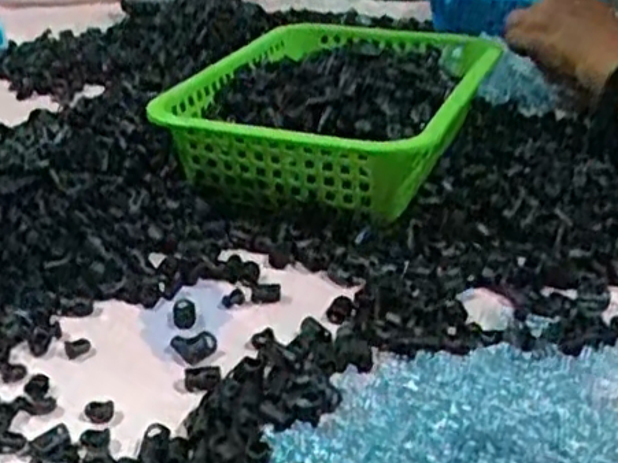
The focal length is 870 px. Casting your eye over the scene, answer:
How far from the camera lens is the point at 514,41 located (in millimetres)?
783

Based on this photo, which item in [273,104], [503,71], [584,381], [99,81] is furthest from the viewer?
[99,81]

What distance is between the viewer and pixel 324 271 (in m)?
0.574

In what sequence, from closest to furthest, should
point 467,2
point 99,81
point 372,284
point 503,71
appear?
point 372,284, point 503,71, point 99,81, point 467,2

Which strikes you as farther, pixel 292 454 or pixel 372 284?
pixel 372 284

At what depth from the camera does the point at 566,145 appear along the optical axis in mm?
688

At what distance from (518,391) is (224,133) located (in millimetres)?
272

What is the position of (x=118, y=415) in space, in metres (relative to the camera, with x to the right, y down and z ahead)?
(-0.098, 0.095, 0.442)

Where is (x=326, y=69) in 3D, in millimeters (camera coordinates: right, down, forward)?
(14, -129, 689)

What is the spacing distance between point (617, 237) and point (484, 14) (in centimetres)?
52.5

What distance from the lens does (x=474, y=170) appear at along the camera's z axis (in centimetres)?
67.9

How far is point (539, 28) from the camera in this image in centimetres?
73.6

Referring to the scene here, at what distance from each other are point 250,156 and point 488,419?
0.278 m

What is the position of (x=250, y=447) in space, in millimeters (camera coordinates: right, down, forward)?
(-27, 100, 401)

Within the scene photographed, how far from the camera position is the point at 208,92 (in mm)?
677

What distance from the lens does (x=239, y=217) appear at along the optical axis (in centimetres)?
62.2

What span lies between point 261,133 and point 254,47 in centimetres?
19.2

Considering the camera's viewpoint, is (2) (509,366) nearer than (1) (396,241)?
Yes

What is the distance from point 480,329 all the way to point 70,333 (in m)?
0.239

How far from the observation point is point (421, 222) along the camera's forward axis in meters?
0.611

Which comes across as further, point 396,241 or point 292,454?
point 396,241

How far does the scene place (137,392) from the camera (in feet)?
1.513

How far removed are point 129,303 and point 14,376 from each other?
3.51 inches
